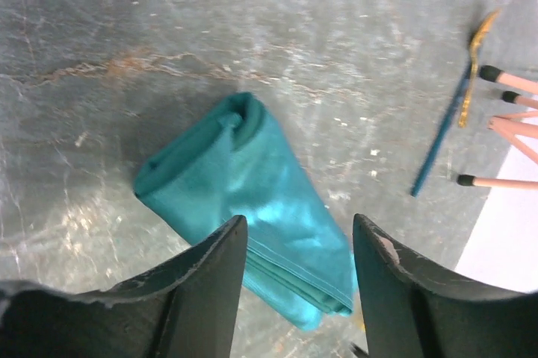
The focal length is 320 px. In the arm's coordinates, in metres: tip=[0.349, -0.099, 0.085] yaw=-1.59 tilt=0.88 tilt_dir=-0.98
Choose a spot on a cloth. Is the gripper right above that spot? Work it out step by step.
Cloth: pixel (226, 173)
Spot straight below the gripper: (231, 185)
Offset right in the image ≈ -0.008 m
Offset up in the image ≈ 0.013 m
Image right, in the arm's axes = (cos(yaw), sin(yaw)) = (cos(-1.59), sin(-1.59)) = (-0.019, -1.000)
Image up, in the arm's axes = (-sin(yaw), cos(yaw)) = (1.000, -0.019)
Move = offset right × image right + offset up × image up = -0.008 × (-0.019, -1.000) + 0.013 × (1.000, -0.019) = (0.013, 0.008) m
New position = tip + move = (0.349, -0.099) + (0.013, 0.008) = (0.362, -0.091) m
Distance to move = √(0.013² + 0.008²) = 0.015 m
Lined up (within 0.02 m)? 0.015 < 0.02, so yes
